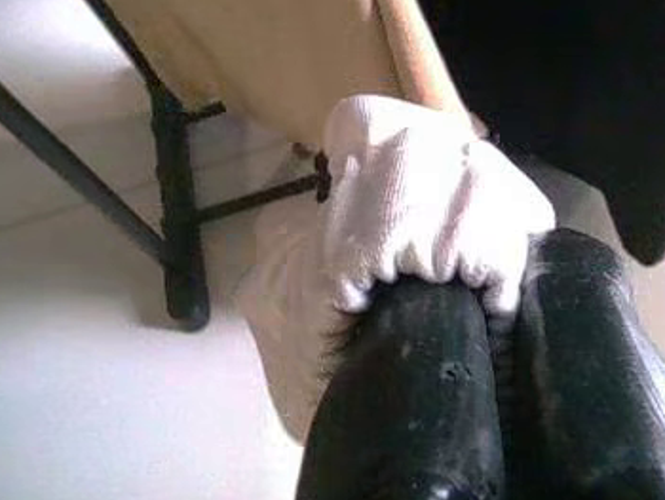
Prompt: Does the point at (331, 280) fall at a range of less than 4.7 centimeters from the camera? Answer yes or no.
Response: No

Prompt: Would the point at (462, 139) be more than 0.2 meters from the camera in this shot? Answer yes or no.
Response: No

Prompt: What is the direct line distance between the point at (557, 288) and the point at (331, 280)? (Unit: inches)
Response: 0.9 inches

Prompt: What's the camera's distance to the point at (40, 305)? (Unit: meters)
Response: 0.964 meters

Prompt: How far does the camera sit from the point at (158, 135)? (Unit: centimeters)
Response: 98.2 centimeters

